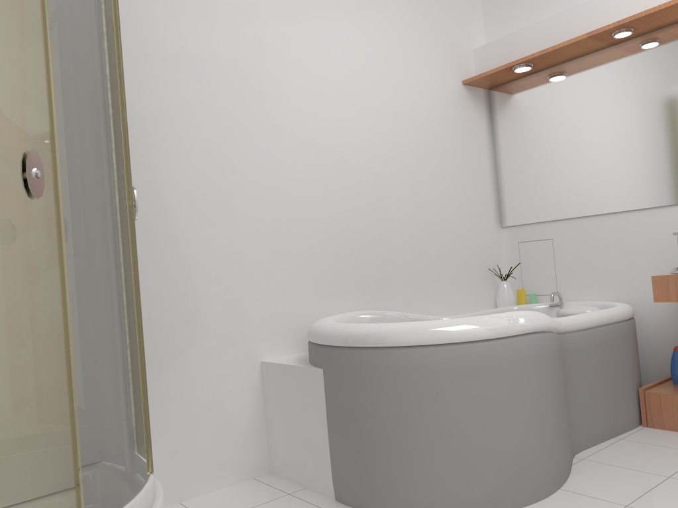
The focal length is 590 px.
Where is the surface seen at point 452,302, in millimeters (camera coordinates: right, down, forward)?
(655, 281, 3387)

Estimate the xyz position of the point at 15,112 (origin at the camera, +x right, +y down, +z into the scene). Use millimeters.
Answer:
(-698, -305, 1268)

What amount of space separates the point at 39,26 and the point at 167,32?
1.14 meters

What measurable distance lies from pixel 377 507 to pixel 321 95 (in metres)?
1.88

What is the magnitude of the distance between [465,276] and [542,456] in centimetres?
153

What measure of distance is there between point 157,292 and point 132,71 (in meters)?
0.88

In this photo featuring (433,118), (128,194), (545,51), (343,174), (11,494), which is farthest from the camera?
(433,118)

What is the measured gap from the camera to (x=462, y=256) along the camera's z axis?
347 cm

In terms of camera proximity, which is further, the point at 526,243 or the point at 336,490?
the point at 526,243

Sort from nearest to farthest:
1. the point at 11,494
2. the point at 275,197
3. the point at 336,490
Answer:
the point at 11,494 < the point at 336,490 < the point at 275,197

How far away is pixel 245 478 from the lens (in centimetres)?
248

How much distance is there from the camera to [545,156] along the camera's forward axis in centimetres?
347

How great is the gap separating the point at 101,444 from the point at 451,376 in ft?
4.15

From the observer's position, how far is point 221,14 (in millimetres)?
2573

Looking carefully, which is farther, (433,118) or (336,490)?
(433,118)

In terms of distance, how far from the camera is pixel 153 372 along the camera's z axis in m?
2.27

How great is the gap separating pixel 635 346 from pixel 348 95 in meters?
1.87

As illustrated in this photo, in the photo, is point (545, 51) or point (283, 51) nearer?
point (283, 51)

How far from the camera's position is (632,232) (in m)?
3.11

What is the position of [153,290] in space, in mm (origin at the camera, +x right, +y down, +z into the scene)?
(-723, 141, 2293)

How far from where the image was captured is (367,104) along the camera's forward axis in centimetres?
308

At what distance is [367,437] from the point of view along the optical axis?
80.6 inches

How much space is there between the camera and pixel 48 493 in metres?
1.26
